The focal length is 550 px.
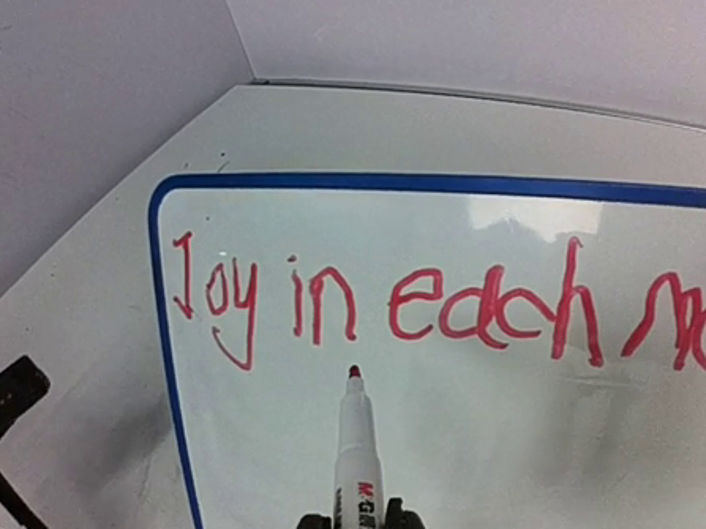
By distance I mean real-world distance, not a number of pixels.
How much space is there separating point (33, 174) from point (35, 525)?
45.5cm

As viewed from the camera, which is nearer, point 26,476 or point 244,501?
point 244,501

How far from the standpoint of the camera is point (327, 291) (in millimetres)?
192

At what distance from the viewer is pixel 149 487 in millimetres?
337

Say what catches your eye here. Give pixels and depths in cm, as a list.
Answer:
- glossy blue-rimmed whiteboard (172, 354): 23.7 cm
- white red-tipped marker (357, 460): 10.8 cm

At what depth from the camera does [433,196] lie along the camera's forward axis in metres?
0.167

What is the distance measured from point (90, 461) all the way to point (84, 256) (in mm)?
280

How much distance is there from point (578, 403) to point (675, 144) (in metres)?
0.405

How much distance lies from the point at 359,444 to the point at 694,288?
0.105 metres

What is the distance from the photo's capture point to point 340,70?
2.448 ft

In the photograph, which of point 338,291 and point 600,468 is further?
point 338,291

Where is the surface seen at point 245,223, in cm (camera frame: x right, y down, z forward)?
(-4.0, -1.5, 20.2)

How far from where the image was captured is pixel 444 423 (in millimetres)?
182

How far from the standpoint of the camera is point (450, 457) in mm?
184

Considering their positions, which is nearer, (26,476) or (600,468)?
(600,468)

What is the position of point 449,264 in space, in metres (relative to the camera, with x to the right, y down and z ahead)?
(0.030, 0.000, 0.170)

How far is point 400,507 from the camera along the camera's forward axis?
9.4 cm

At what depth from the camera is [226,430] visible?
0.763 ft
